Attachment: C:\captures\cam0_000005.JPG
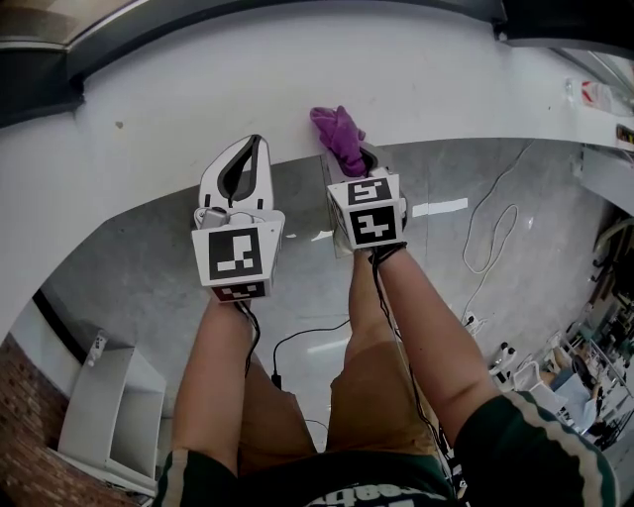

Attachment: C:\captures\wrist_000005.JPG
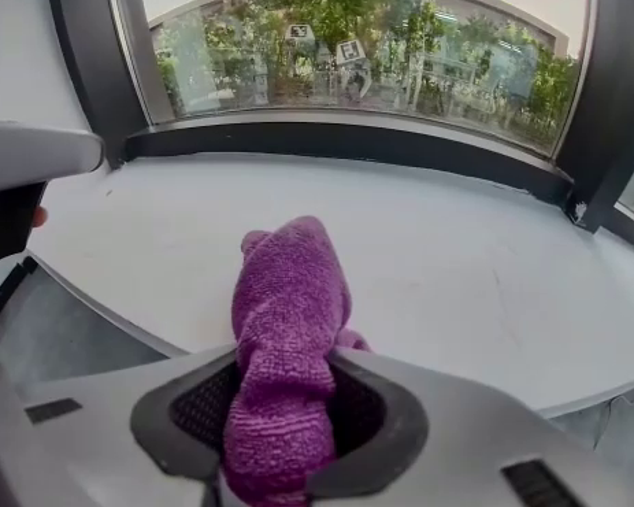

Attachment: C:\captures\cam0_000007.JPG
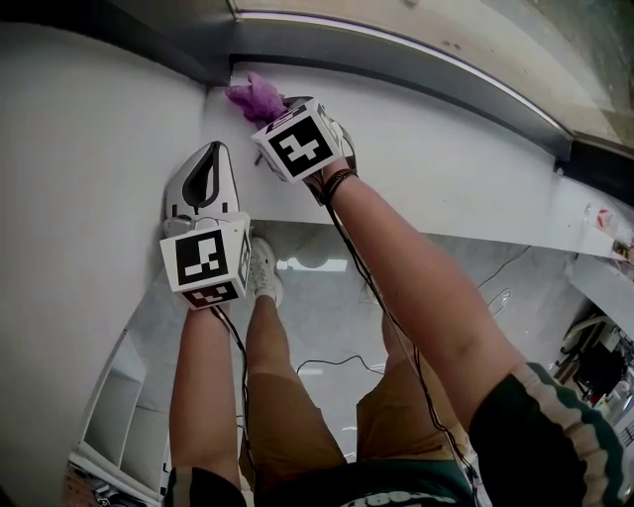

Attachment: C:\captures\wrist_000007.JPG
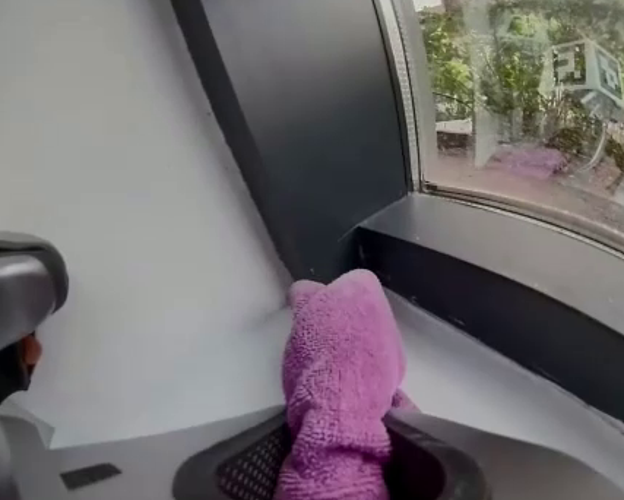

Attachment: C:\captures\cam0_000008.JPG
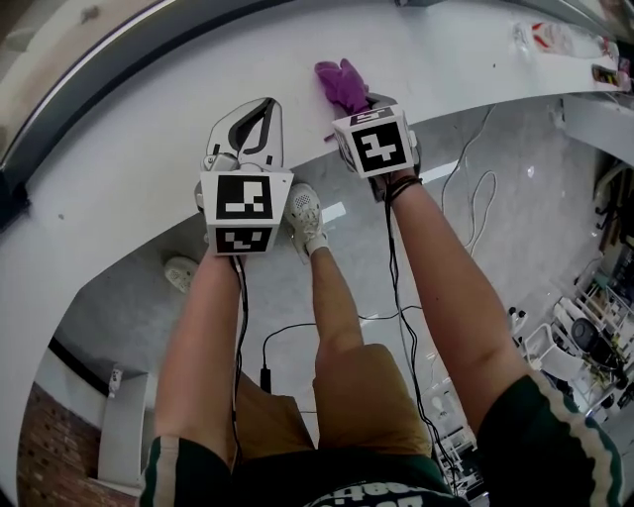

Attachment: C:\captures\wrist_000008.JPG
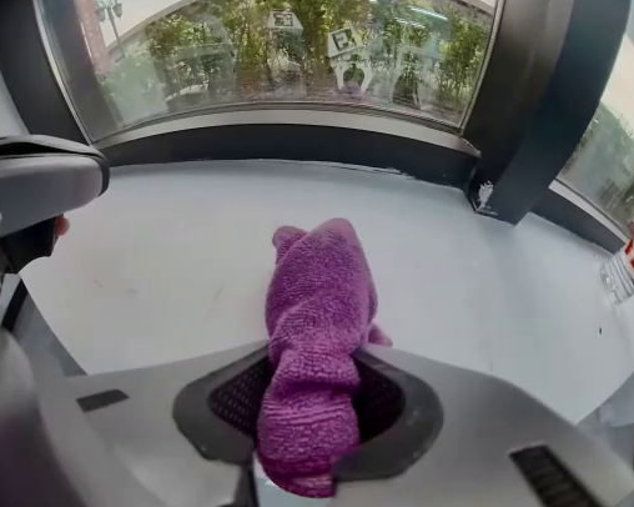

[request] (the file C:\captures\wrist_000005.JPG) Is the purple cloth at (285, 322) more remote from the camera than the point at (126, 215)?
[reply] No.
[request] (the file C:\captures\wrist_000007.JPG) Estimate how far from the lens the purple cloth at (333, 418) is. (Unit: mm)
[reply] It's about 55 millimeters away.
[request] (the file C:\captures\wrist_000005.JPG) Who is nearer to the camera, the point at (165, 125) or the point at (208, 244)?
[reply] The point at (208, 244) is the nearer one.
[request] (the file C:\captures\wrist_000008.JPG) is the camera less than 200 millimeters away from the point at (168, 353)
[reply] Yes.
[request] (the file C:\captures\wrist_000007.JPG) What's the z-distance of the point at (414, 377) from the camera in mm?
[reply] 102 millimeters from the camera.
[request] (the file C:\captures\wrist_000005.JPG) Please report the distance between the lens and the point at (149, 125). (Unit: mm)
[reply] The depth is 343 millimeters.
